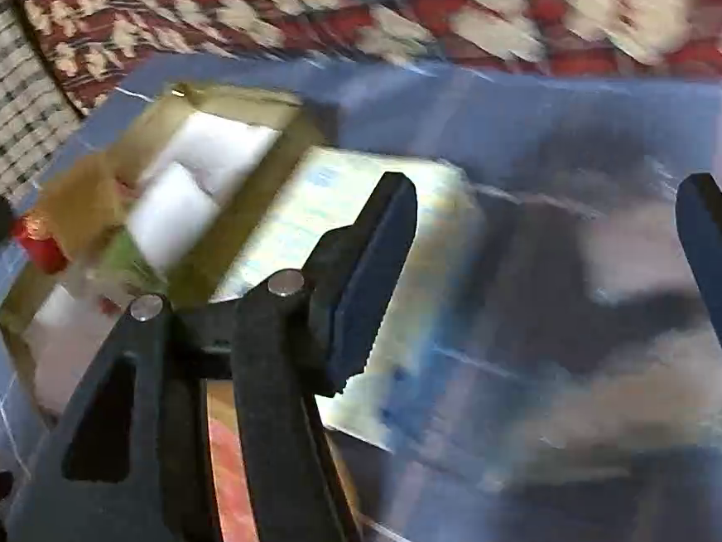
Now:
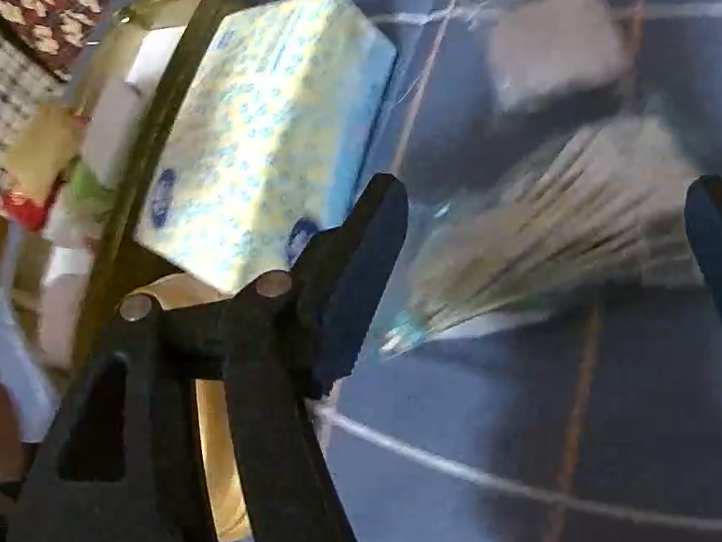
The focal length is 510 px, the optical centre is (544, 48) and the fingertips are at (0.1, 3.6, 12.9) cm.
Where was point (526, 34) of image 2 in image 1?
[621, 237]
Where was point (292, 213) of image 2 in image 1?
[392, 363]
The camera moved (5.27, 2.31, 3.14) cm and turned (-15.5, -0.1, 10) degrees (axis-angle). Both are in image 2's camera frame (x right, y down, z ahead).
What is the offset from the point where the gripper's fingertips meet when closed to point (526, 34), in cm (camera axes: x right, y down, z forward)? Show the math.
Match in image 1: (621, 237)
Lens distortion: small
Corrected for the turn = (621, 237) rotated by (15.5, 0.1, -10) degrees = (636, 77)
Shift in x = 636 - 526 = 110 px
Pixels from centre = 636 - 544 = 92 px
Depth = (focal length × move right - pixels from centre × move ahead) / shift = (510 × 5.27 - 92 × 3.14) / 110 = (2687.7 - 288.88) / 110 = 2398.82 / 110 = 21.8 cm
Right of the camera = (x - centre x) × depth / focal length = (526 - 544) × 21.8 / 510 = -0.8 cm
Down from the camera = (y - centre y) × depth / focal length = (34 - 48) × 21.8 / 510 = -0.6 cm
Offset = (right, down, depth) - fingertips = (-0.8, -0.6, 21.8) - (0.1, 3.6, 12.9) = (-0.9, -4.2, 8.9) cm
Would the fingertips close on that exact spot? no
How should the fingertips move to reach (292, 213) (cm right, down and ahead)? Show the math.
Match in image 1: (392, 363)
Lens distortion: too large to triangulate
Depth by eye ≈ 16.7 cm
Right of the camera ≈ -9.4 cm
Down from the camera ≈ 6.1 cm
Offset = (right, down, depth) - fingertips = (-9.4, 6.1, 16.7) - (0.1, 3.6, 12.9) = (-9.5, 2.5, 3.8) cm
Would the fingertips close on that exact spot? no
